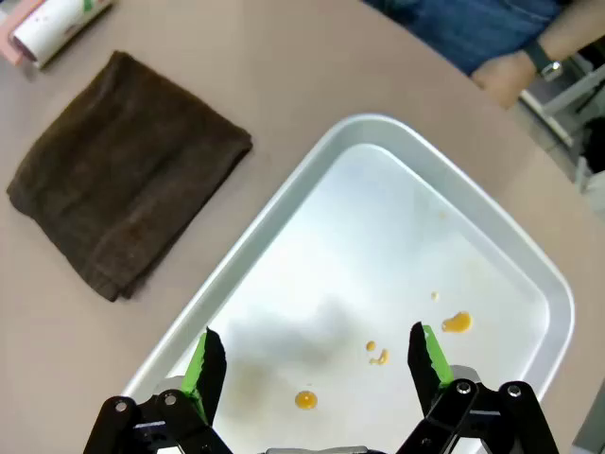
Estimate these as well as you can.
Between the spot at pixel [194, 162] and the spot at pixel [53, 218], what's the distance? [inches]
Roughly 4.9 in.

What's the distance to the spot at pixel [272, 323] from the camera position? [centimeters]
Roughly 24.1 cm.

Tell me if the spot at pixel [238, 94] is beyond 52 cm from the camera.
No.

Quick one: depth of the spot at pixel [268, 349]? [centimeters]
Roughly 23.8 cm.

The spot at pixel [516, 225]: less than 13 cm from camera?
No.

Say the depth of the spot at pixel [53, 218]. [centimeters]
Roughly 22.0 cm.

